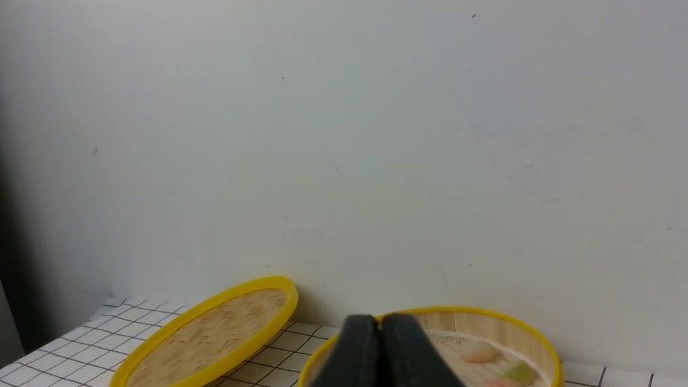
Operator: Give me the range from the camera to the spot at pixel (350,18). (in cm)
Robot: Roughly 69.8 centimeters from the viewpoint.
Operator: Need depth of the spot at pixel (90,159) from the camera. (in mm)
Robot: I'd estimate 1039 millimeters.
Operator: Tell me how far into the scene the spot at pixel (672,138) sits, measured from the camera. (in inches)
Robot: Roughly 22.2 inches.
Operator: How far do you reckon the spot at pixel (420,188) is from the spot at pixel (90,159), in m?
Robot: About 0.605 meters apart.
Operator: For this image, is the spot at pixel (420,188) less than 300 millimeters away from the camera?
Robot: No
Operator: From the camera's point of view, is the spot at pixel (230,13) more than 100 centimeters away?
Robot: No
